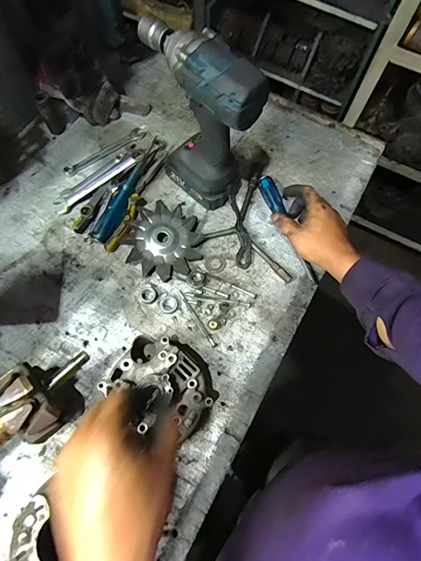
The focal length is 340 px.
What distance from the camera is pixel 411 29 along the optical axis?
83.7 centimetres

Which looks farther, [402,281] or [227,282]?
[227,282]

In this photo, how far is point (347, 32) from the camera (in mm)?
1146

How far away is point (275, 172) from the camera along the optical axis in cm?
60.0

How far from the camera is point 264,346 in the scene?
49.7 cm

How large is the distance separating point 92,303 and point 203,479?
11.23 inches

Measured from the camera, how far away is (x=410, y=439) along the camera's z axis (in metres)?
1.145

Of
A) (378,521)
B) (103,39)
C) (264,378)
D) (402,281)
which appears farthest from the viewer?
(103,39)

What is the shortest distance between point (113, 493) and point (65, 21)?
2.224ft

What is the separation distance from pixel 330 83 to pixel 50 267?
3.955 feet

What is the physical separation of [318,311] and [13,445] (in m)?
1.050

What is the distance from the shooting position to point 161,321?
0.504 m

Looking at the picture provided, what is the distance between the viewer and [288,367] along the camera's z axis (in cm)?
132.0

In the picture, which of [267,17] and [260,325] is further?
[267,17]

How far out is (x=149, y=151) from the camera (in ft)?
1.863

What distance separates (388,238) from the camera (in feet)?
4.730

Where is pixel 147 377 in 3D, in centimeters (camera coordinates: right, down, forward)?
(-7.6, 11.6, 41.2)

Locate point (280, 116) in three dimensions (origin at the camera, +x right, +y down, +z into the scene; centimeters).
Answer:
(13.3, -30.9, 64.6)

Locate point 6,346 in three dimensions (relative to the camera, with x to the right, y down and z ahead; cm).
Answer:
(-28.9, 9.3, 48.6)

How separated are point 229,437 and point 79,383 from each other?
0.217 meters

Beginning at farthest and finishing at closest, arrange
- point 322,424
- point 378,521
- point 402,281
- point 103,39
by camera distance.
1. point 322,424
2. point 103,39
3. point 402,281
4. point 378,521

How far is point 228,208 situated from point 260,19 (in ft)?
3.734
